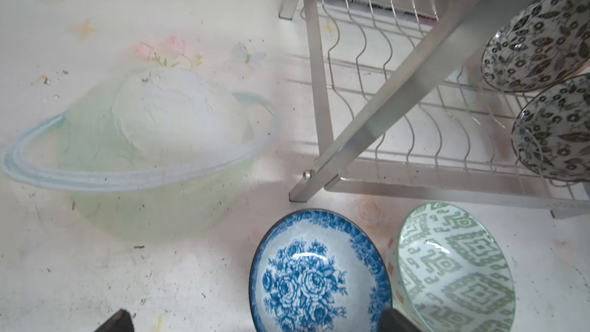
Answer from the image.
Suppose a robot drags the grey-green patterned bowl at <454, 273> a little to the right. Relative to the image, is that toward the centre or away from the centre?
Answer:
away from the centre
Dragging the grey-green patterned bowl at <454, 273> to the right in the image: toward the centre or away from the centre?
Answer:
away from the centre
